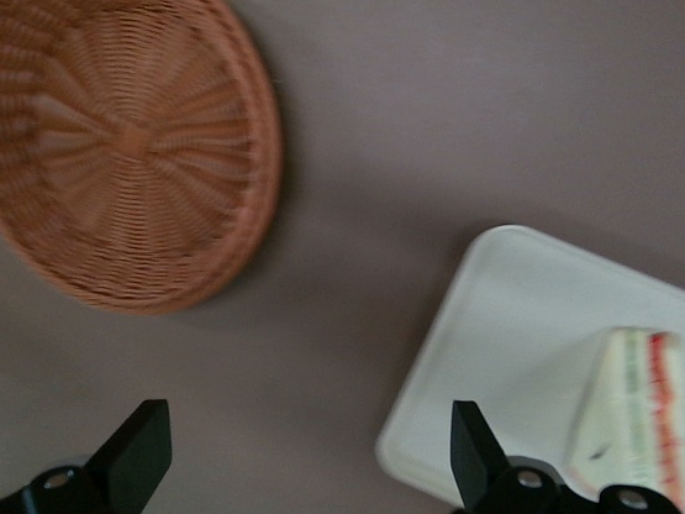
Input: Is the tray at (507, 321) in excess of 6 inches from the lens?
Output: yes
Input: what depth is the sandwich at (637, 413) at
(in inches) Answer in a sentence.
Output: I'd estimate 15.7 inches.
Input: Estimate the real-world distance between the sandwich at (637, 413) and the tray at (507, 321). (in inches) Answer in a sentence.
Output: The distance is about 5.3 inches.
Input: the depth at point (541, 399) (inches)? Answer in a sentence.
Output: It's about 16.4 inches away.
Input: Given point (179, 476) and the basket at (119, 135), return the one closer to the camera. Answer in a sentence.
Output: I'd say the basket at (119, 135).
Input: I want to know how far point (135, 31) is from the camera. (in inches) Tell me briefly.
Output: About 15.7 inches from the camera.
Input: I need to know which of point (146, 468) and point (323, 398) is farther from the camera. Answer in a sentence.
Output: Point (323, 398) lies farther out.
